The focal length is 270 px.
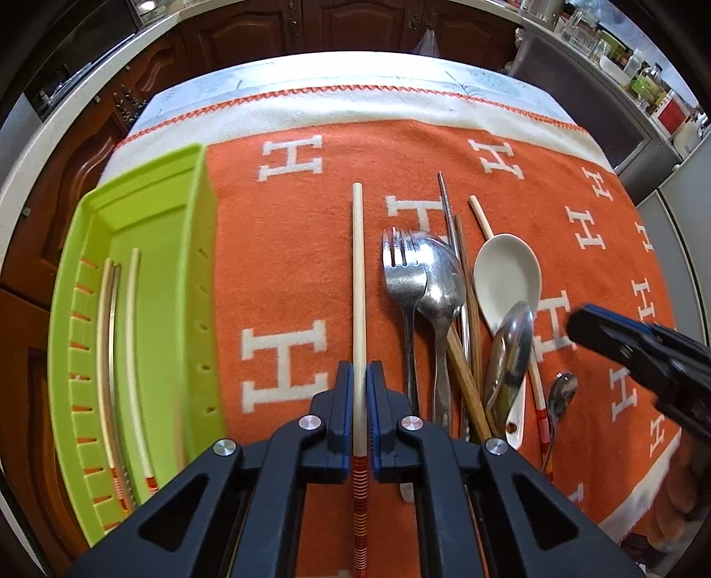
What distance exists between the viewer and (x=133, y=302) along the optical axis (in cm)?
13.8

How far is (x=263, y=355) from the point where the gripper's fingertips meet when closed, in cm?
4.8

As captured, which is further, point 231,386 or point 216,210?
point 216,210

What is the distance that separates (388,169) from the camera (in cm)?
17.9

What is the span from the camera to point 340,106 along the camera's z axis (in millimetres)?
201

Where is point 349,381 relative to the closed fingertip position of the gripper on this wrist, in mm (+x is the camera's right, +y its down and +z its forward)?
(-2, -3, -25)

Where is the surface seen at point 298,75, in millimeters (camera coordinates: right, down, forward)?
(-64, -261, 231)

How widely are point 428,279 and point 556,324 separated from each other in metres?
0.104

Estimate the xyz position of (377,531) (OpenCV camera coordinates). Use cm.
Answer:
(1.3, 12.4, 10.9)

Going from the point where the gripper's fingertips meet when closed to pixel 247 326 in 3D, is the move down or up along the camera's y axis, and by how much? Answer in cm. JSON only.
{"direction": "up", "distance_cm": 2.1}

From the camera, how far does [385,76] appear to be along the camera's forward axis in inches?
9.32

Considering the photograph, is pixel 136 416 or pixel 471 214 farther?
pixel 471 214

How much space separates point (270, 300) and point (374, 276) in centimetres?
5.9

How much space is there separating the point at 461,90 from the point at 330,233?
26.8cm

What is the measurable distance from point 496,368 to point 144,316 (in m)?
0.207

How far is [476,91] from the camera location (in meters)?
0.243

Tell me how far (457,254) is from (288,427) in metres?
0.133

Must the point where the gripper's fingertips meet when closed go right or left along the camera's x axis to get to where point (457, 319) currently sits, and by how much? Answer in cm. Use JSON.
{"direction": "right", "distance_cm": 5.8}

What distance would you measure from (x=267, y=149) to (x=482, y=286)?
7.16 inches

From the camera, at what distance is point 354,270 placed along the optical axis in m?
0.146

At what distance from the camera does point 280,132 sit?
18.8 centimetres

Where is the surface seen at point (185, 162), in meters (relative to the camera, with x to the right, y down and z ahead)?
(-0.106, -0.088, 0.132)

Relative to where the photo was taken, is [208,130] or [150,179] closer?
[150,179]

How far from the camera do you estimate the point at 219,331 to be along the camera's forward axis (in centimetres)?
13.9

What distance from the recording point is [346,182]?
0.173m
